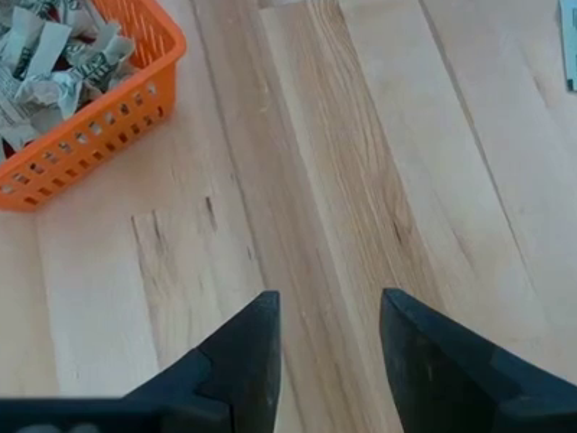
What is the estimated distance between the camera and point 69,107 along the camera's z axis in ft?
0.62

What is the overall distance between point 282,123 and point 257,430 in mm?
186

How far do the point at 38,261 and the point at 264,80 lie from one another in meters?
0.14

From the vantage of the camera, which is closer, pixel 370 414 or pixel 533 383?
pixel 533 383

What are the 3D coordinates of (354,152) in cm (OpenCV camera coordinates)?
(3.3, -3.2, 23.5)

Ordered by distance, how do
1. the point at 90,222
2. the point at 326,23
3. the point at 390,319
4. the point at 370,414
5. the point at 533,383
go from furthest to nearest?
the point at 326,23
the point at 90,222
the point at 370,414
the point at 390,319
the point at 533,383

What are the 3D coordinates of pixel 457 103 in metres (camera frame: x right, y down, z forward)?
(0.088, -0.059, 0.244)

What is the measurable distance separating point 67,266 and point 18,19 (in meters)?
0.12

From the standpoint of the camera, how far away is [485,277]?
0.22m

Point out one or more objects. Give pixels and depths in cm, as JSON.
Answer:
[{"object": "orange tray", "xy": [103, 103], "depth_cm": 17.7}]

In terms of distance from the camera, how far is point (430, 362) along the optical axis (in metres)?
0.08

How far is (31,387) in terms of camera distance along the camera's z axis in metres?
0.20

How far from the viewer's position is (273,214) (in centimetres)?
22.5

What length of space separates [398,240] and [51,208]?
0.17 meters

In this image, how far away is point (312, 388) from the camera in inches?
7.96

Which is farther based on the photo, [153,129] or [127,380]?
[153,129]

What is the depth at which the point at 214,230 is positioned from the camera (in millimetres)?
222

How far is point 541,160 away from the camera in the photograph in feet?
0.77
